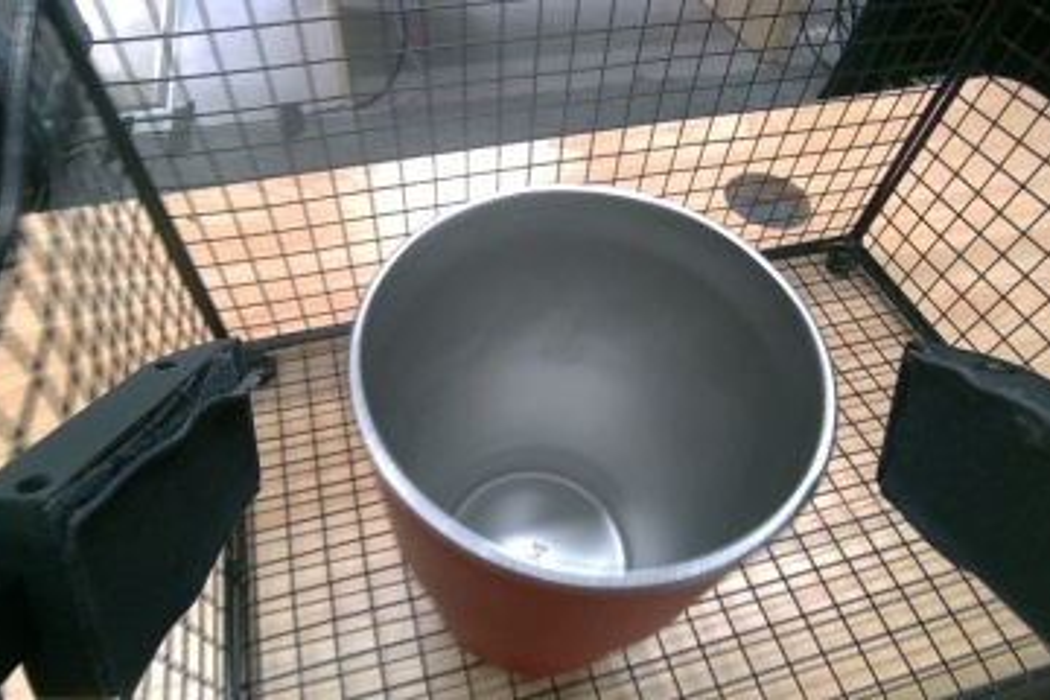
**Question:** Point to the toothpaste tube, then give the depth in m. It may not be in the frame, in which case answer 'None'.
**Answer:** None

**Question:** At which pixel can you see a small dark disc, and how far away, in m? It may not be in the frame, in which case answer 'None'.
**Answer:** x=765, y=199, 0.367 metres

